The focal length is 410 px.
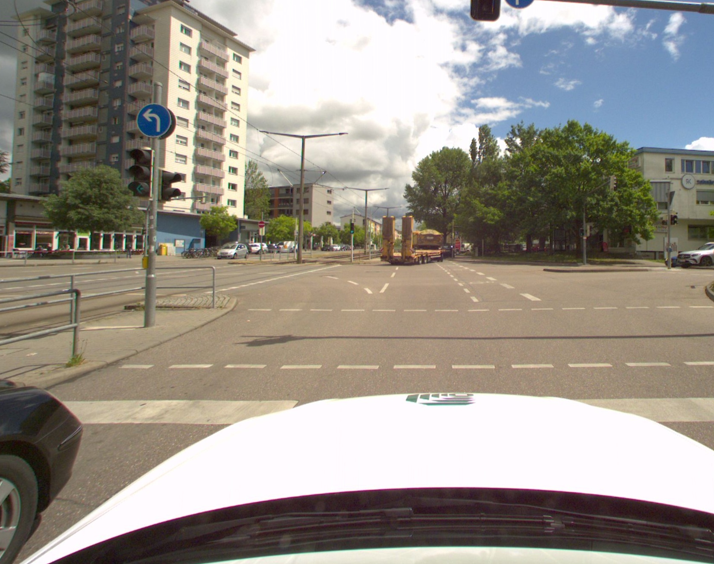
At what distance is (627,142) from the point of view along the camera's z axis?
3007cm

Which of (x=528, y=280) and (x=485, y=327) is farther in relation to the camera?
(x=528, y=280)

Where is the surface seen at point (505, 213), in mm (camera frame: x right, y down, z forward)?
(14955, -6638, 39098)

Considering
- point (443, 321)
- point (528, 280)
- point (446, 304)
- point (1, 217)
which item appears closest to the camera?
point (443, 321)

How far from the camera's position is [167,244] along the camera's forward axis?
55225mm

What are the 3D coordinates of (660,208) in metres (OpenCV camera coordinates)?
(28.47, -6.62, 33.91)

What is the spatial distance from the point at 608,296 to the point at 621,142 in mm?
28394

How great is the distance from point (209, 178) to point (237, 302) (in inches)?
2528

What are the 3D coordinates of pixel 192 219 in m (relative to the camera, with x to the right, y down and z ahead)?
(-22.85, -9.19, 64.50)

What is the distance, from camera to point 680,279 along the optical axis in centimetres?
1333

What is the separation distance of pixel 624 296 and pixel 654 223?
34.1 meters

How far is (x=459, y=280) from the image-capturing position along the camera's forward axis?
16.2m

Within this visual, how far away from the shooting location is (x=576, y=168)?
116ft

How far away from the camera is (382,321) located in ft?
26.0

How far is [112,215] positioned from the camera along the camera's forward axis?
45590 mm

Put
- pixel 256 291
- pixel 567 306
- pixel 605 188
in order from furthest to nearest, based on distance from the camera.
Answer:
pixel 605 188, pixel 256 291, pixel 567 306

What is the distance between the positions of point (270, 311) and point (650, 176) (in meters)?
39.6

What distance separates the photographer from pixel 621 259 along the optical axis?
33140 mm

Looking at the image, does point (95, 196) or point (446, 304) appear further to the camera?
point (95, 196)

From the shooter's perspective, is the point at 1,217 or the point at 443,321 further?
the point at 1,217

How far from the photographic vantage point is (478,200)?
47622 mm

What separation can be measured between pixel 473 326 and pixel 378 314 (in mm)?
2220

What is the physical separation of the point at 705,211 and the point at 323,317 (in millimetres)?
43047
